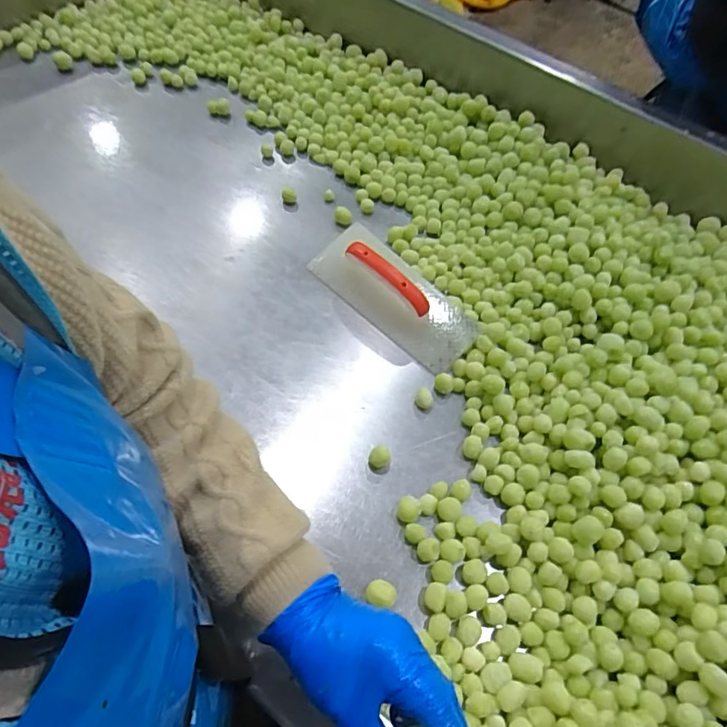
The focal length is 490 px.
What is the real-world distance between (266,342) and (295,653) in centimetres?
50.1

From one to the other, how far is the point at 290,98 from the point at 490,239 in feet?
1.642

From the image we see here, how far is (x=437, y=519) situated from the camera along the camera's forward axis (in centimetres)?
59.3

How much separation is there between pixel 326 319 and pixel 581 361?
0.379m

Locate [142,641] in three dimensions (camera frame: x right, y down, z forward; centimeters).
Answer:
(-8.4, 10.6, 17.9)

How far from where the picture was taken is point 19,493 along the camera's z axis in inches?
6.29

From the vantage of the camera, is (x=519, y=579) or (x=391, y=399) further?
(x=391, y=399)

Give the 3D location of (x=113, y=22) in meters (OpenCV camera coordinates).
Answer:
(-0.536, -0.721, 1.127)

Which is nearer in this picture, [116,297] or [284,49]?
[116,297]

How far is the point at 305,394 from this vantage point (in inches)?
27.03

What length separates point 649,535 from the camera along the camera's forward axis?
0.571 metres

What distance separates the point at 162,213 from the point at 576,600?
2.814 feet

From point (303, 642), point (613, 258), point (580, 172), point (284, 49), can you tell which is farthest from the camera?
point (284, 49)

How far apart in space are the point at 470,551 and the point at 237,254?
579 mm

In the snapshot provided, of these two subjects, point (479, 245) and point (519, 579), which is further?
point (479, 245)

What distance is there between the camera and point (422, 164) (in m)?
0.966

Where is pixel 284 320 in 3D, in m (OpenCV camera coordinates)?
(-0.119, -0.062, 0.754)

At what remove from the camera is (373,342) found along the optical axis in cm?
74.9

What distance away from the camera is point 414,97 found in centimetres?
103.9

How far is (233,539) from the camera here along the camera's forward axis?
0.999ft

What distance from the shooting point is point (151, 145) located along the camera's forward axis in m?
0.979

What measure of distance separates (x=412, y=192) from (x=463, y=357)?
0.367 metres

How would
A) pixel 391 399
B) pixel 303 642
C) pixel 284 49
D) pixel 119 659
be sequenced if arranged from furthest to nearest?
pixel 284 49 → pixel 391 399 → pixel 303 642 → pixel 119 659
